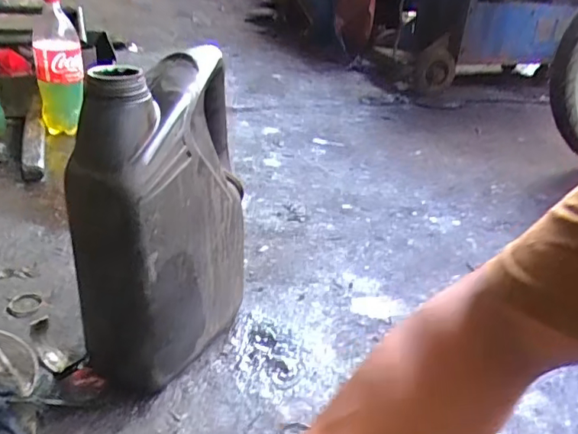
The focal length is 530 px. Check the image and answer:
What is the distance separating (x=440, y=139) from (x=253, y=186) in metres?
0.55

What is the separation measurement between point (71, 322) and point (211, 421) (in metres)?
0.25

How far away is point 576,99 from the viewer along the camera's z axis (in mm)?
1216

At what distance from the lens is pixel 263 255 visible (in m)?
0.86

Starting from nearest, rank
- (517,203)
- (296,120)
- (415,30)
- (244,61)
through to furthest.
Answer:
(517,203), (296,120), (244,61), (415,30)

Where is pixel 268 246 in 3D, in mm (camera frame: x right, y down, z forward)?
(-35, 49, 889)

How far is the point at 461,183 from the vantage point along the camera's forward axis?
1167 millimetres

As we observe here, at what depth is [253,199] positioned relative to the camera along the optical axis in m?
1.03

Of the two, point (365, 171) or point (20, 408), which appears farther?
point (365, 171)

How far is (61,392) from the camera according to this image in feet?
1.89

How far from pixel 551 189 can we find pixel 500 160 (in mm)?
176

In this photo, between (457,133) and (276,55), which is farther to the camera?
(276,55)

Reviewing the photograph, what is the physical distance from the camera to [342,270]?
0.84m

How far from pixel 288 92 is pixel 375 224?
2.860 feet

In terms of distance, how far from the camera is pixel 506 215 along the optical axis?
1.05m

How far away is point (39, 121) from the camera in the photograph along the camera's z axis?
1264 mm

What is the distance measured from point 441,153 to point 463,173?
0.08 meters

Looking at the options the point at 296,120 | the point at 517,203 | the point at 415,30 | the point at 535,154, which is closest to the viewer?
the point at 517,203

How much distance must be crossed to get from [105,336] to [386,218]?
0.58 metres

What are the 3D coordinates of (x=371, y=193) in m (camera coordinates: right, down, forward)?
(0.171, -0.048, 1.099)

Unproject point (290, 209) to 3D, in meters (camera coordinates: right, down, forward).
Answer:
(0.003, -0.014, 1.016)

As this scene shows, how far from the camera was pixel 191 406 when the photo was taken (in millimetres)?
582
